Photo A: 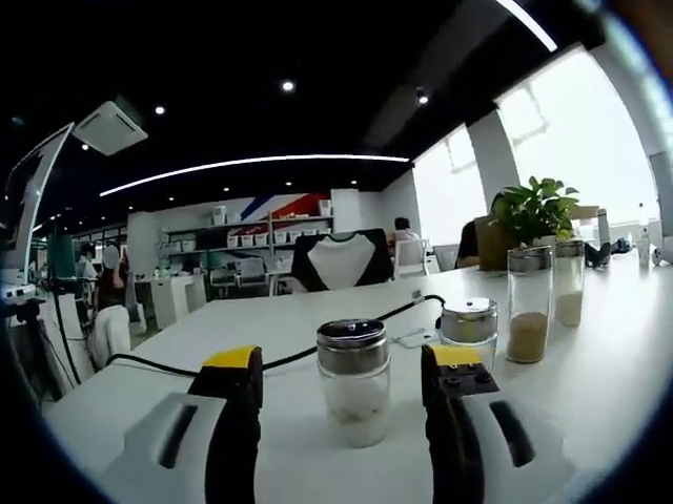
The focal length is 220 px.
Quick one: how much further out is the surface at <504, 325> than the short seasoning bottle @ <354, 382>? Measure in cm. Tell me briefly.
Roughly 15.0 centimeters farther from the camera.
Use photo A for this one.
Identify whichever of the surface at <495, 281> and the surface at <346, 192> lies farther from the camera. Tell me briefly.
The surface at <346, 192> is further away.
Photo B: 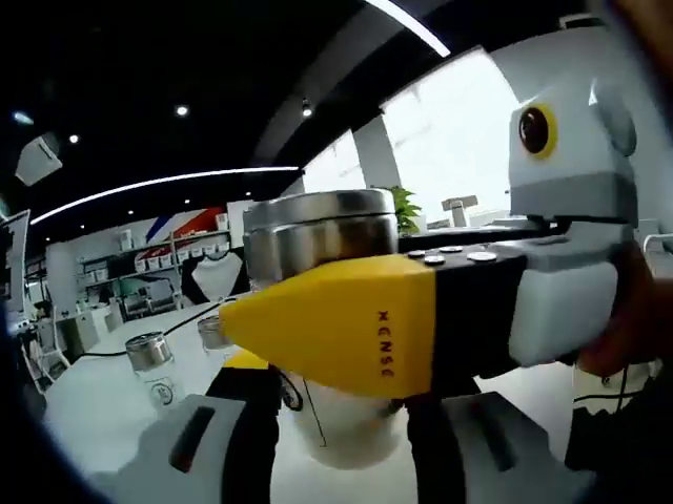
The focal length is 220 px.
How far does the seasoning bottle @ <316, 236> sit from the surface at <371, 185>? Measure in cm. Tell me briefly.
Looks like 312.4 centimeters.
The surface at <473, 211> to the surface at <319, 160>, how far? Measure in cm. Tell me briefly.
298.0 centimeters or so.
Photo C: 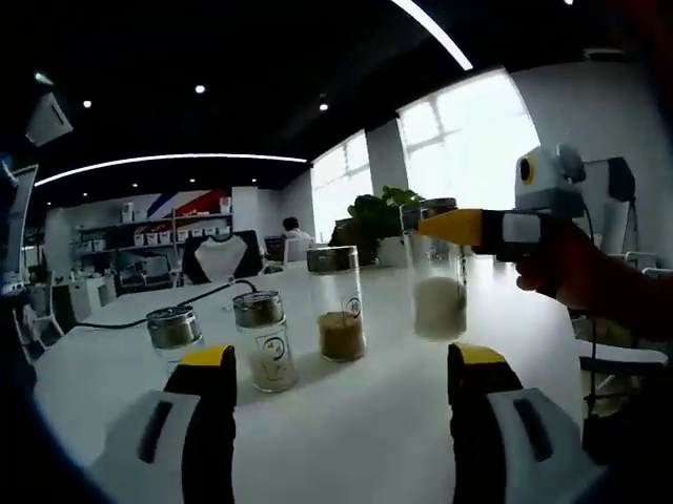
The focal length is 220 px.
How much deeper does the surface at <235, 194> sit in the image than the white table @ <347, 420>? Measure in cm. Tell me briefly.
The surface at <235, 194> is farther by 463.4 centimeters.
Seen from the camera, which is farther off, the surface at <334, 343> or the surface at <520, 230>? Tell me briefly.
The surface at <334, 343> is more distant.
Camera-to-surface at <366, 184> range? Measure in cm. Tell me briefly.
329.6 centimeters, roughly.
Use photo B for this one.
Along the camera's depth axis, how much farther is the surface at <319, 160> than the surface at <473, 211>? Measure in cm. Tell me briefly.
Something like 195.4 centimeters.
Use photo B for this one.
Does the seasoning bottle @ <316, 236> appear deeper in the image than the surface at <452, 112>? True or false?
False.
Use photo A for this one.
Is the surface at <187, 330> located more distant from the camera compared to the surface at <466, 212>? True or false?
False.
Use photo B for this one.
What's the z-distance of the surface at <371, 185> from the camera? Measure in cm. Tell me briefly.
Somewhere near 301.7 centimeters.
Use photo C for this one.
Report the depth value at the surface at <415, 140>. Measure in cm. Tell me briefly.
250.0 centimeters from the camera.
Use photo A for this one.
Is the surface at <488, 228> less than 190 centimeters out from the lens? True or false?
True.
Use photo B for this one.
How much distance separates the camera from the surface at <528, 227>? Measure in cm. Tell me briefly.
Roughly 7.8 centimeters from the viewpoint.
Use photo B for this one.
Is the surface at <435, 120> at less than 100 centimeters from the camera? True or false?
False.
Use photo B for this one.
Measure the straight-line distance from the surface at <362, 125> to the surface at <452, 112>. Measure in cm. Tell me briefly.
Somewhere around 143.2 centimeters.
